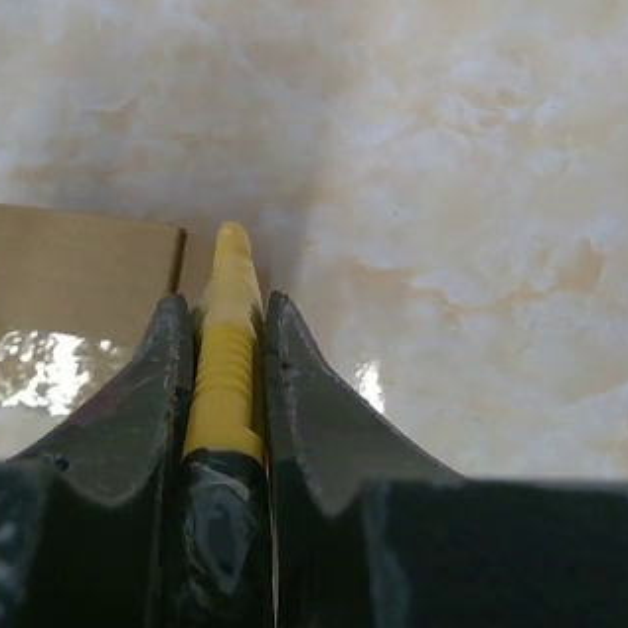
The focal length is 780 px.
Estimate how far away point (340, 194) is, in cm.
32.8
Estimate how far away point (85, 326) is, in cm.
23.3
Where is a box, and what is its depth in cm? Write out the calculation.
Pixel: (14, 307)
Endpoints: (16, 404), (44, 209)
Span in pixels = √((44 − 16)² + (404 − 209)²) = 197 px
Real span ≈ 6.1 cm
Distance from the camera = focal length × real span ÷ span in pixels = 780 × 6.1 ÷ 197 = 24.2 cm
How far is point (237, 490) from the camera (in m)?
0.084
